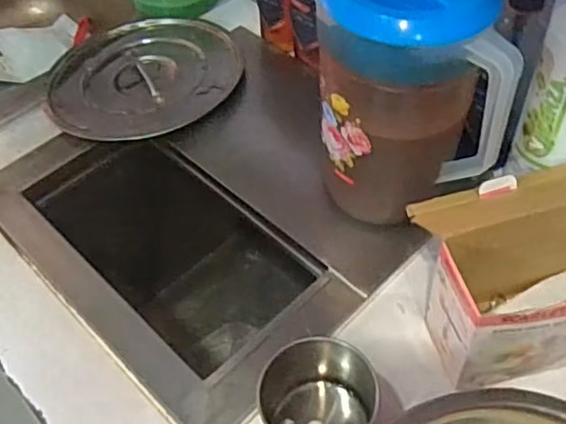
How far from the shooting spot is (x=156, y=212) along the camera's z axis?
3.376 feet

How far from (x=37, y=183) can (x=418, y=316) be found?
467 mm

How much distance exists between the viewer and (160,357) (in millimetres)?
614

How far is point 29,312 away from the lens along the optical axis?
66.0 cm

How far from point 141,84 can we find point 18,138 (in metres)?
0.17

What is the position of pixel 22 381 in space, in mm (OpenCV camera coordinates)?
(-248, 160, 618)

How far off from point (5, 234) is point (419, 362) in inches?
18.45

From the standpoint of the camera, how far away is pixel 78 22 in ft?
4.02

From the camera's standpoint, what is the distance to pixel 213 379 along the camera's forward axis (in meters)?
0.59

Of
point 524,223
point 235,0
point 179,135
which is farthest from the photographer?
point 235,0

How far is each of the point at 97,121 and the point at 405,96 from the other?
1.413ft

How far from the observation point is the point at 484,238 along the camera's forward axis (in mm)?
554

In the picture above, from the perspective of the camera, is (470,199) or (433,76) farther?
(470,199)

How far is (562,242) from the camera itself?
594 mm

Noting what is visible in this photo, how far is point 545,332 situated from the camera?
1.701 ft

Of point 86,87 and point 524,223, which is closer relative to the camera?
point 524,223

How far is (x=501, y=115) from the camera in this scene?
1.721 feet

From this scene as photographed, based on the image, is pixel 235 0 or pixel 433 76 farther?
pixel 235 0

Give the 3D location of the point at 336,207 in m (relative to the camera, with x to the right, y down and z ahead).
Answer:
(0.061, -0.006, 0.718)

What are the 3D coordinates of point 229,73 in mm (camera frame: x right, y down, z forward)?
(-72, -188, 850)

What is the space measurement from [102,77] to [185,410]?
1.607 feet

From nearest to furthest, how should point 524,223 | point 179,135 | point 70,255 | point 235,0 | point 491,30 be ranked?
point 491,30 < point 524,223 < point 70,255 < point 179,135 < point 235,0

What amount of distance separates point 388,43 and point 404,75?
0.03 meters
